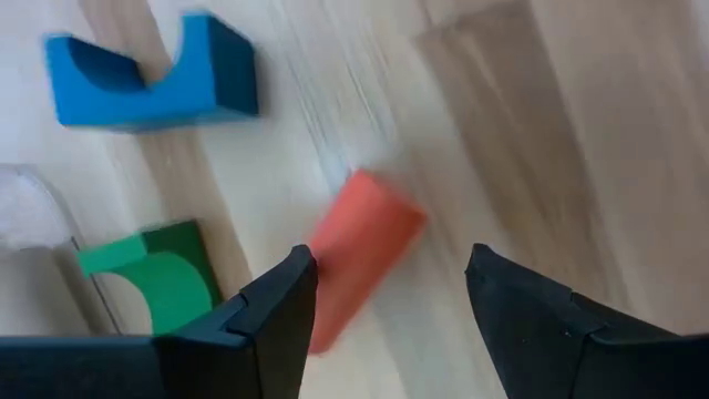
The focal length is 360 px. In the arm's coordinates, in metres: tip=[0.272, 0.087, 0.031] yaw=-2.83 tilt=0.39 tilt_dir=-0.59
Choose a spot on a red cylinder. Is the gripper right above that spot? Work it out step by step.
Red cylinder: pixel (360, 248)
Spot straight below the gripper: (395, 260)
Offset right in the picture ≈ -0.010 m
Offset up in the picture ≈ 0.004 m
Picture right, in the arm's axes = (cos(yaw), sin(yaw)) = (cos(-2.83), sin(-2.83)) = (-0.952, -0.307)
Picture up, in the arm's axes = (-sin(yaw), cos(yaw)) = (0.307, -0.952)
Move = offset right × picture right + offset up × picture up = -0.010 × (-0.952, -0.307) + 0.004 × (0.307, -0.952) = (0.011, -0.001) m
Goal = tip + move = (0.272, 0.087) + (0.011, -0.001) = (0.283, 0.086) m
Distance to move = √(0.011² + (-0.001)²) = 0.011 m
Lined up (within 0.02 m)? 0.011 < 0.02, so yes
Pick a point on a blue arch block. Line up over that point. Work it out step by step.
Blue arch block: pixel (158, 88)
Spot straight below the gripper: (395, 260)
Offset right in the picture ≈ -0.072 m
Offset up in the picture ≈ 0.056 m
Picture right, in the arm's axes = (cos(yaw), sin(yaw)) = (cos(-2.83), sin(-2.83)) = (-0.952, -0.307)
Picture up, in the arm's axes = (-sin(yaw), cos(yaw)) = (0.307, -0.952)
Move = offset right × picture right + offset up × picture up = -0.072 × (-0.952, -0.307) + 0.056 × (0.307, -0.952) = (0.086, -0.031) m
Goal = tip + move = (0.272, 0.087) + (0.086, -0.031) = (0.358, 0.056) m
Distance to move = √(0.086² + (-0.031)²) = 0.091 m
Lined up before the move (within 0.02 m)? 0.091 ≥ 0.02, so no
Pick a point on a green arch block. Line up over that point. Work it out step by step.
Green arch block: pixel (156, 276)
Spot straight below the gripper: (395, 260)
Offset right in the picture ≈ -0.093 m
Offset up in the picture ≈ -0.010 m
Picture right, in the arm's axes = (cos(yaw), sin(yaw)) = (cos(-2.83), sin(-2.83)) = (-0.952, -0.307)
Picture up, in the arm's axes = (-sin(yaw), cos(yaw)) = (0.307, -0.952)
Move = offset right × picture right + offset up × picture up = -0.093 × (-0.952, -0.307) + (-0.010) × (0.307, -0.952) = (0.085, 0.038) m
Goal = tip + move = (0.272, 0.087) + (0.085, 0.038) = (0.357, 0.125) m
Distance to move = √(0.085² + 0.038²) = 0.093 m
Lined up before the move (within 0.02 m)? 0.093 ≥ 0.02, so no
